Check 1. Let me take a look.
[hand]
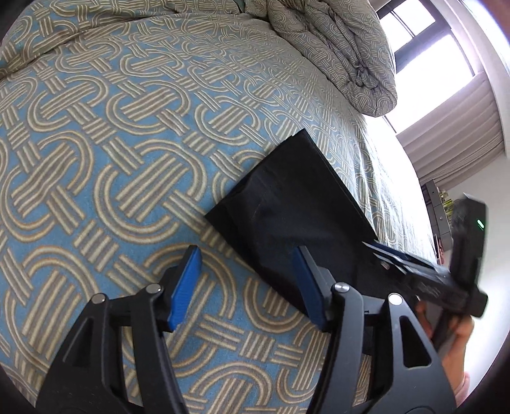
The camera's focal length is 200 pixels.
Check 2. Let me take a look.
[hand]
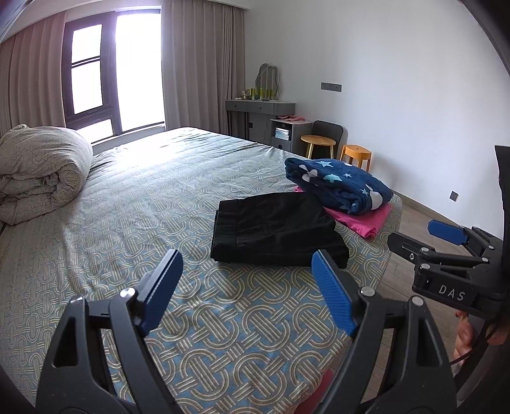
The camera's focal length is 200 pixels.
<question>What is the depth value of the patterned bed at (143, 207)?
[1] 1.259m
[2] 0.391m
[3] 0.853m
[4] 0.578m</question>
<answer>[4]</answer>
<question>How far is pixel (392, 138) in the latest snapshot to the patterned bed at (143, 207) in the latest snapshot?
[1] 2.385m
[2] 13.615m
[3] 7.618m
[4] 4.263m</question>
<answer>[1]</answer>
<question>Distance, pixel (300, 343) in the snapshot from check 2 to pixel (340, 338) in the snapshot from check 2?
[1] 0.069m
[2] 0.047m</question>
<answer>[1]</answer>
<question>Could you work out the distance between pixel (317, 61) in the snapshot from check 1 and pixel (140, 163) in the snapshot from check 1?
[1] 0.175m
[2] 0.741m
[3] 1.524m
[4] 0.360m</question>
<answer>[2]</answer>
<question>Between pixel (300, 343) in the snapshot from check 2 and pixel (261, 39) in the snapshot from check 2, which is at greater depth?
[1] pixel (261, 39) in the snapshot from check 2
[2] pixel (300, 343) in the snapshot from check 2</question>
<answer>[1]</answer>
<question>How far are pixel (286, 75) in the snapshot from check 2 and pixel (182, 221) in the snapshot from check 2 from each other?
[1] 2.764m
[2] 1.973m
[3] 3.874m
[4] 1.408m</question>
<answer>[1]</answer>
